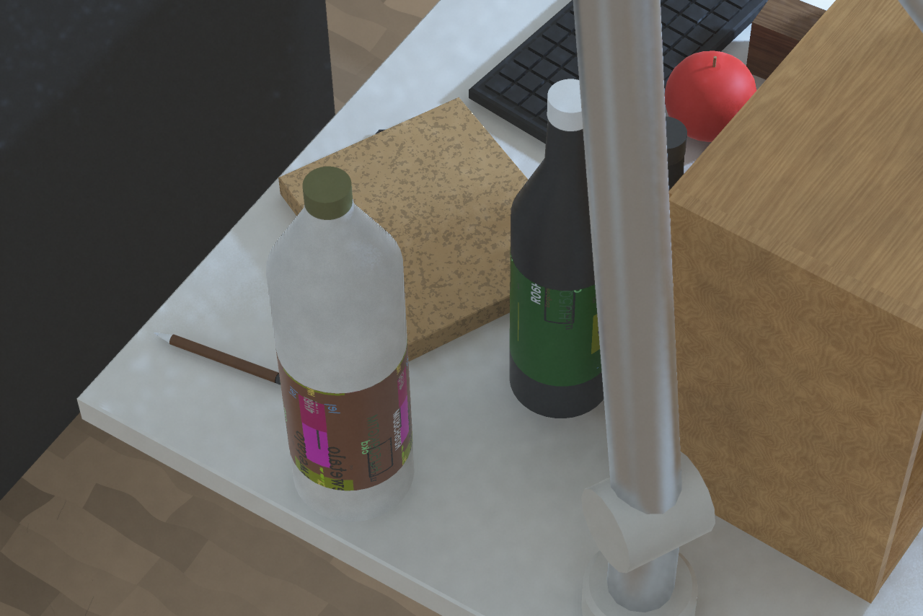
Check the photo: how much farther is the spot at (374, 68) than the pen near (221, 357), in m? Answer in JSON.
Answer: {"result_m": 1.09}
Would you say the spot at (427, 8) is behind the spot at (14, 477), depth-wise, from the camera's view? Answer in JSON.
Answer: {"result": true}
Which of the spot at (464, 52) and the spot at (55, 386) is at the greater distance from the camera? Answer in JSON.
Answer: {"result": "spot at (55, 386)"}
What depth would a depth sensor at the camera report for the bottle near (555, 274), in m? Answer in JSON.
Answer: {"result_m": 1.44}
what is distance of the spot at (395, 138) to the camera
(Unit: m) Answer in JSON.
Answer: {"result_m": 1.72}
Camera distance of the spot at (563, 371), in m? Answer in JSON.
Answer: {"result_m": 1.53}
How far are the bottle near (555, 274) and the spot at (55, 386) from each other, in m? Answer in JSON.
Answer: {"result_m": 0.99}
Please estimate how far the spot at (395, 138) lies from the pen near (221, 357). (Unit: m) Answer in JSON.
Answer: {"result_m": 0.25}
